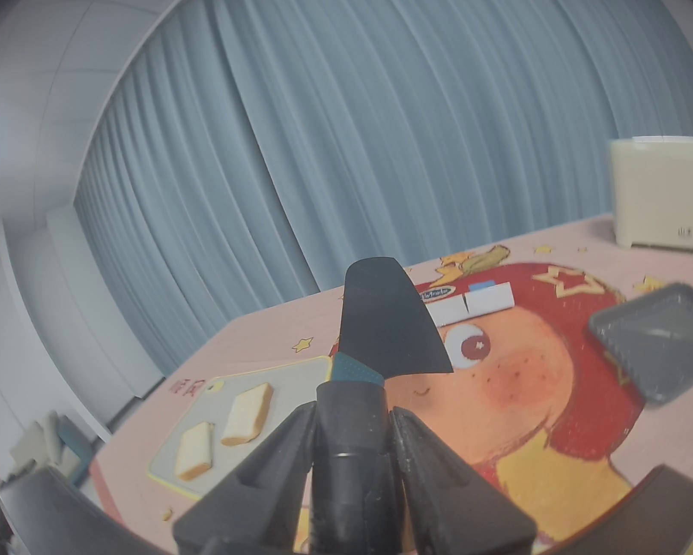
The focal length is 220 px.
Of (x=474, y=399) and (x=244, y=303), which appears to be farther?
(x=244, y=303)

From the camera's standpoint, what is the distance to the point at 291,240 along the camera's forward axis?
108.4 centimetres

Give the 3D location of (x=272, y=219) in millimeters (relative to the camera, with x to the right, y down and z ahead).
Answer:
(-359, -282, 1044)

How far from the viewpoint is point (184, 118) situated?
0.985m

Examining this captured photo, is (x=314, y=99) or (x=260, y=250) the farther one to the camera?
(x=260, y=250)

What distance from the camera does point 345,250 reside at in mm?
1037

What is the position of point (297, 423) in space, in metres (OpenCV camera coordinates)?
(-0.017, 0.050, 0.066)

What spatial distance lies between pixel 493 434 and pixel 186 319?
2.143 m

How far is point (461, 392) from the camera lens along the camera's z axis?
155mm

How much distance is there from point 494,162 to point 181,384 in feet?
3.973

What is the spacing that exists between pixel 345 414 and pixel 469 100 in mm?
1048

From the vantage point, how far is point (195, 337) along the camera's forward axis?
170.7 centimetres

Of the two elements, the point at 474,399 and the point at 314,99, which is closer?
the point at 474,399

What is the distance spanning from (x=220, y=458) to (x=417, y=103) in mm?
1097

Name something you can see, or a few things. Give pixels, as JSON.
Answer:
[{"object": "grey tray", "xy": [664, 340]}]

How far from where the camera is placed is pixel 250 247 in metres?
1.178

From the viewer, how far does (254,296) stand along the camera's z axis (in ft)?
4.323

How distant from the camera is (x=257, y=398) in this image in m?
0.230
